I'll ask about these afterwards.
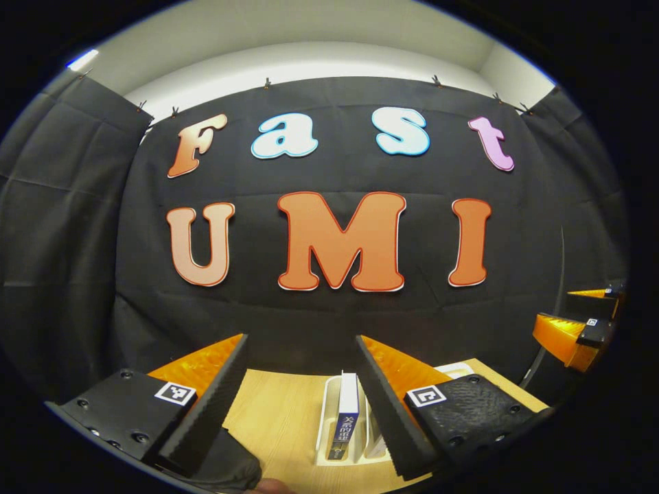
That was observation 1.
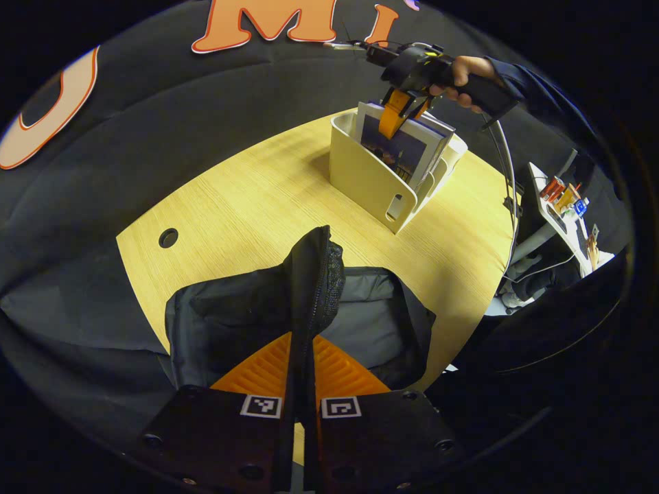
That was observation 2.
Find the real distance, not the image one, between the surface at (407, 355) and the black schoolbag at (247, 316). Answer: ~28.6 cm
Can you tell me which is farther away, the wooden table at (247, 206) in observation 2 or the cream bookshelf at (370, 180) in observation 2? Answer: The wooden table
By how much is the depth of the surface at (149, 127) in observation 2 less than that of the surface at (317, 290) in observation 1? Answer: 35.8 cm
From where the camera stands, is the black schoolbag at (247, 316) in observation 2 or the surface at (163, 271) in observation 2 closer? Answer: The black schoolbag at (247, 316) in observation 2
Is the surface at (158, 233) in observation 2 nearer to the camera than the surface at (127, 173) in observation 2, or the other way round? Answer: The surface at (127, 173) in observation 2
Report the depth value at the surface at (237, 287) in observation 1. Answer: ~64.7 cm
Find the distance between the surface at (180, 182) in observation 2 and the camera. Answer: ~46.3 cm
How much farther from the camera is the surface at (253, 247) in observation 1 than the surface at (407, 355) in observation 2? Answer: 31.0 cm
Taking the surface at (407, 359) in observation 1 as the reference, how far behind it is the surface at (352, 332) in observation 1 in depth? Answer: ~51.2 cm
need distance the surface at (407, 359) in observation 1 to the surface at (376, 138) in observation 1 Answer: ~70.1 cm
